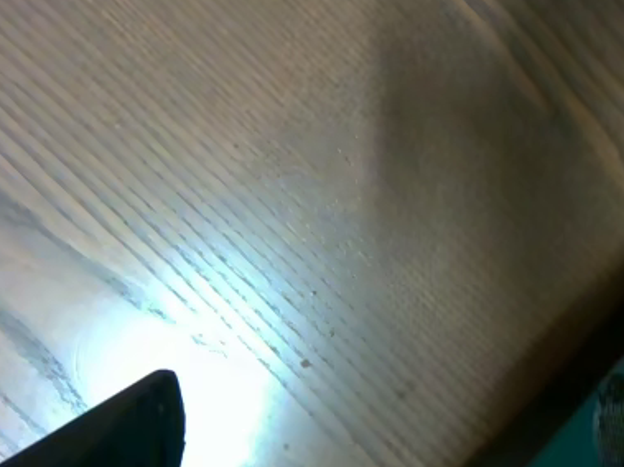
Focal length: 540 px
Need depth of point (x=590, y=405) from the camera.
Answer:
The camera is 0.231 m from point (x=590, y=405).
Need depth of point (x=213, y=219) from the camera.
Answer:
The camera is 0.249 m from point (x=213, y=219).
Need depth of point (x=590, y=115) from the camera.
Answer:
The camera is 0.234 m from point (x=590, y=115).
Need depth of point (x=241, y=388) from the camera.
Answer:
The camera is 0.255 m from point (x=241, y=388).
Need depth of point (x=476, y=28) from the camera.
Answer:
The camera is 0.234 m from point (x=476, y=28).
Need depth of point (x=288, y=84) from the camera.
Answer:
The camera is 0.241 m from point (x=288, y=84).
